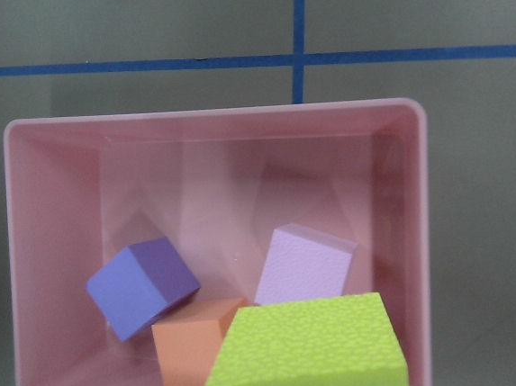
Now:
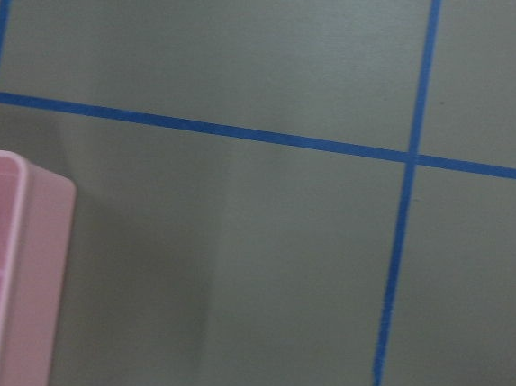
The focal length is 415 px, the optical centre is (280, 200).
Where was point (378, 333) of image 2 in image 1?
out of view
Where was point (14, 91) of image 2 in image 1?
[331, 47]
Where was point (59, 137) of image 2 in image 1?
[384, 87]
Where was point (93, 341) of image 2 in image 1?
[443, 300]
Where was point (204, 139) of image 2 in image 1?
out of view
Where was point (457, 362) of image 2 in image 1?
out of view
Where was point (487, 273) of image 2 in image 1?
out of view
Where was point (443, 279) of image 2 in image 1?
out of view
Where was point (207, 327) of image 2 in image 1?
out of view
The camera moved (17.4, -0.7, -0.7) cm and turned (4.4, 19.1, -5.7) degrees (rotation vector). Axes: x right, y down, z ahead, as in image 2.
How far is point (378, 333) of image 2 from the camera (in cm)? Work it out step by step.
Match in image 1: out of view, so can't triangulate
Depth ~ 38.5 cm
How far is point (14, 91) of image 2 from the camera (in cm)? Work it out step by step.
Match in image 1: (331, 47)
Lens distortion: small
Corrected for the turn = (331, 47) rotated by (-4.4, -19.1, 5.7) degrees = (205, 80)
Shift in x = 205 - 14 = 191 px
Pixels from centre = 205 - 280 = -75 px
Depth = (focal length * move right - pixels from centre * move ahead) / shift = (415 * 17.4 - (-75) * (-0.7)) / 191 = (7221 - 52.5) / 191 = 7168.5 / 191 = 37.5 cm
